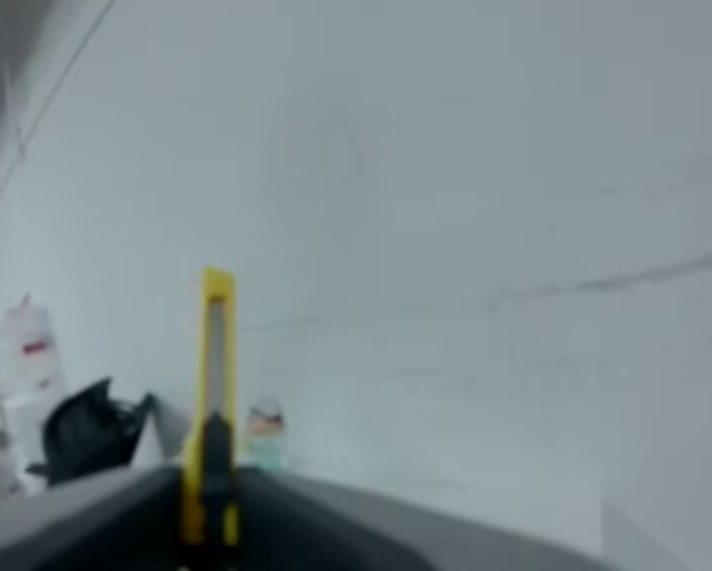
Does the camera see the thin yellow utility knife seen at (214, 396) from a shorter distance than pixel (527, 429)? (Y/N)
Y
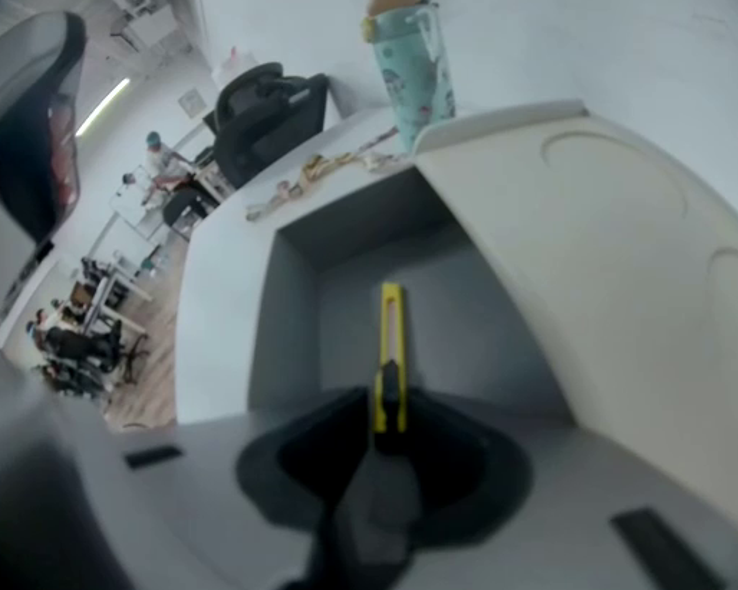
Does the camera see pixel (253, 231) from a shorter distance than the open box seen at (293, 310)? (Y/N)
N
